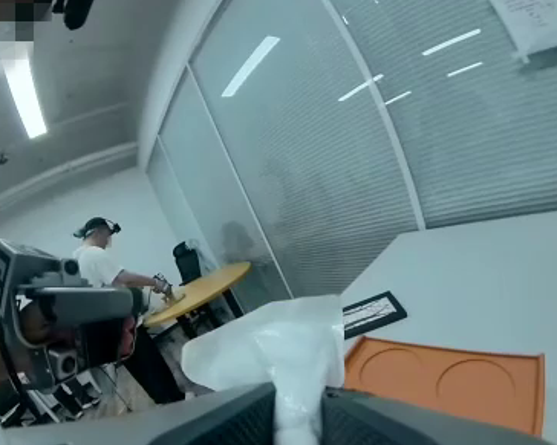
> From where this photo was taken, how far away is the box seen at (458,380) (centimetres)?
16.8 cm
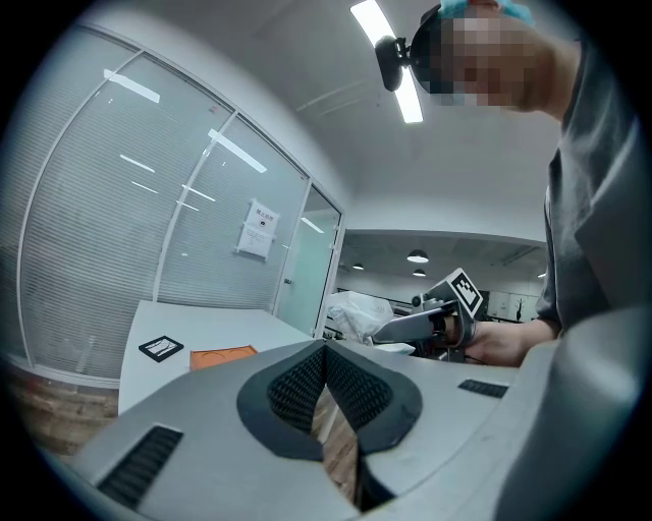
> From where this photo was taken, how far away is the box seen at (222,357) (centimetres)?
42.2 cm
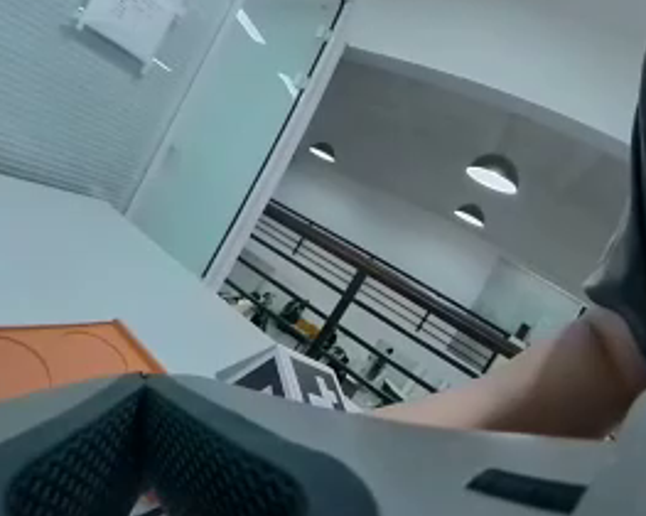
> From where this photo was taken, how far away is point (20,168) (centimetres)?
80.1 cm
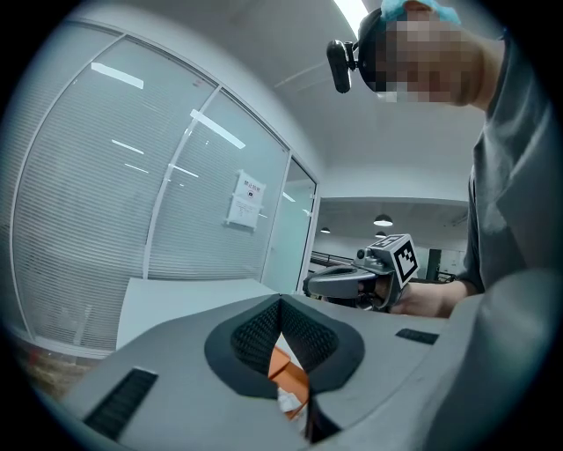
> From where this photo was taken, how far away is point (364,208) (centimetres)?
471.4 cm
